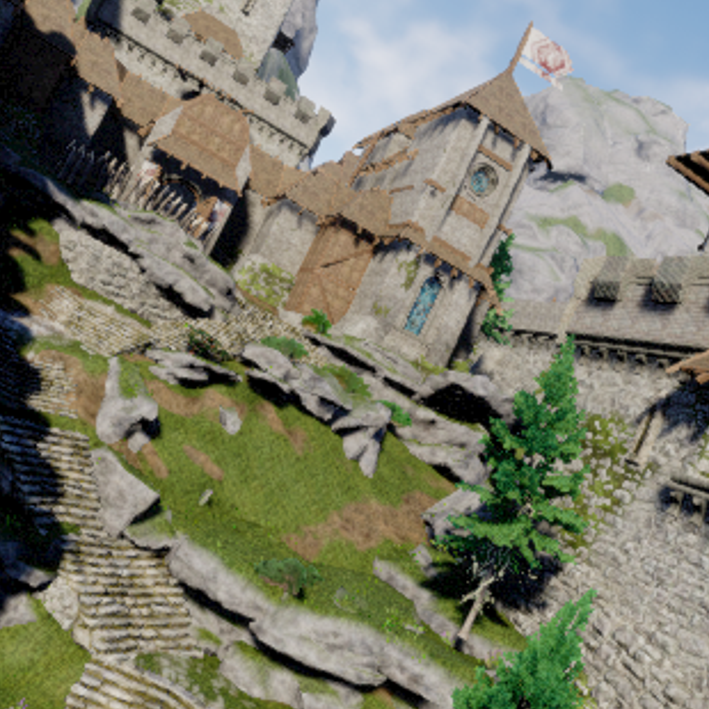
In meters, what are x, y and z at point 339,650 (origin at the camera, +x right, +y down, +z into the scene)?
(-0.51, 8.33, 21.45)

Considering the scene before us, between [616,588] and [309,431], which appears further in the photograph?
[309,431]

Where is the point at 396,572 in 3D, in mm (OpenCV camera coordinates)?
(1451, 7994, 27935)

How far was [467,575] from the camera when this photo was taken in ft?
92.7

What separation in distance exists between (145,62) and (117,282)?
29.4 meters

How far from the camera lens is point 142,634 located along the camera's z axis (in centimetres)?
2100

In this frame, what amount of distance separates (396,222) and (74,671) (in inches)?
1270

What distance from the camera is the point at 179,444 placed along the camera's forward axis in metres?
27.5

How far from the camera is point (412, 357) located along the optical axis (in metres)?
43.6

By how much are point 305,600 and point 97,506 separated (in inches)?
287

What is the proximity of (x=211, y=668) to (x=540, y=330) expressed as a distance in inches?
1574

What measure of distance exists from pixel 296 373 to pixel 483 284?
1678 centimetres

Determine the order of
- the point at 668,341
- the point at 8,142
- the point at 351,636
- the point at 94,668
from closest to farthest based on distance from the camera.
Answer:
the point at 94,668
the point at 351,636
the point at 668,341
the point at 8,142

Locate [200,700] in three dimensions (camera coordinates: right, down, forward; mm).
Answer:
(-4064, 8888, 19337)

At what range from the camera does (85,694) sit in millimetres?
18251

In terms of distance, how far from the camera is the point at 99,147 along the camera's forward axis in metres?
43.6

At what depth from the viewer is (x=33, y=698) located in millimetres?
18177

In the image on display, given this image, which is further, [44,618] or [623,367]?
[623,367]

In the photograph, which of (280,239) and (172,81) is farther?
(172,81)

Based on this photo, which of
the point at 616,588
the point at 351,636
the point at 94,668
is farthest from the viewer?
the point at 616,588

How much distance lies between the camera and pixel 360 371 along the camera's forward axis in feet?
135

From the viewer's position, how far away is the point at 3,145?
30359 mm

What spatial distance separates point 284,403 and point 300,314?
11967mm
